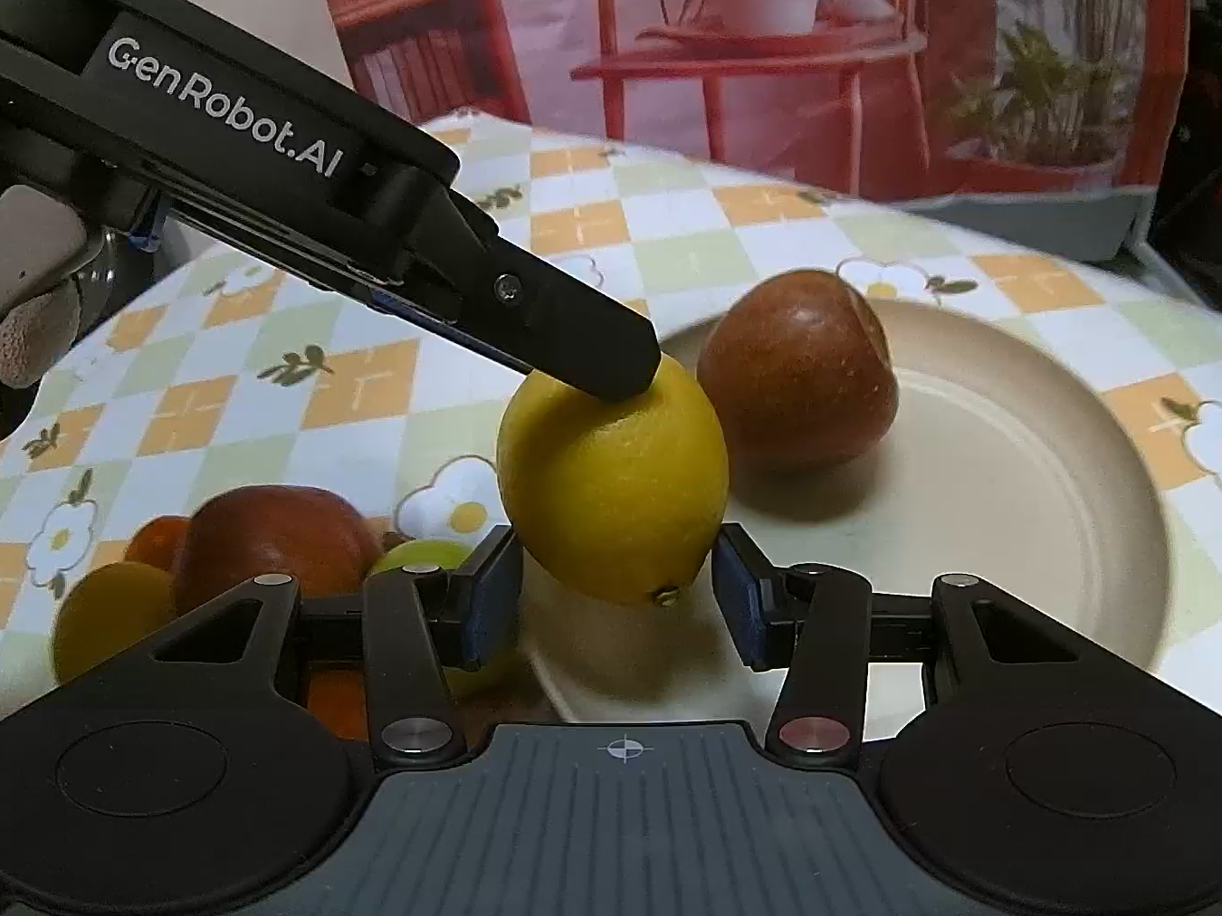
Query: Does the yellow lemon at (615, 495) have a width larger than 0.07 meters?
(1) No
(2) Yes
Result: (1)
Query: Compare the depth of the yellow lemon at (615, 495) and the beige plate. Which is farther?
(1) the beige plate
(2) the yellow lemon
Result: (1)
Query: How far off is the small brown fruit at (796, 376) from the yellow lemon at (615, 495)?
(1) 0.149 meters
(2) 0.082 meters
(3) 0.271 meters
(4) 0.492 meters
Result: (2)
